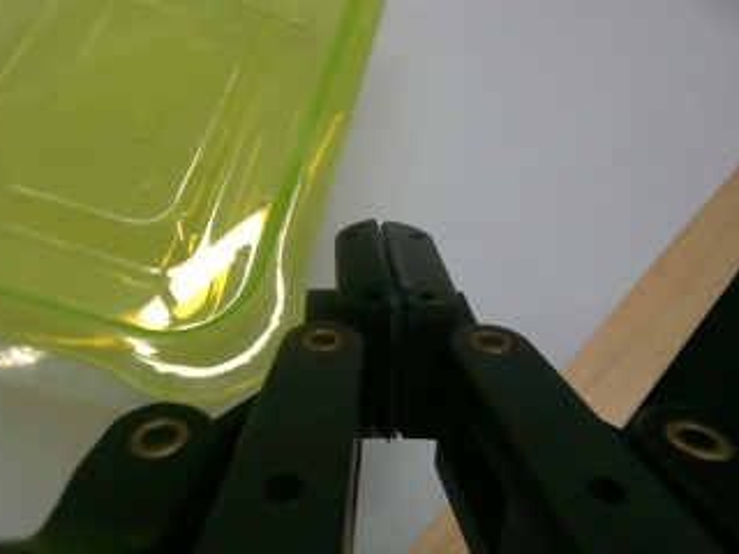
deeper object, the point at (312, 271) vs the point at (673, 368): point at (673, 368)
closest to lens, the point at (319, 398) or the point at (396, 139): point at (319, 398)
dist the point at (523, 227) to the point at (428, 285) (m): 0.09
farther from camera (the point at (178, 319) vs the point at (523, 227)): point at (523, 227)
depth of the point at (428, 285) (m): 0.09
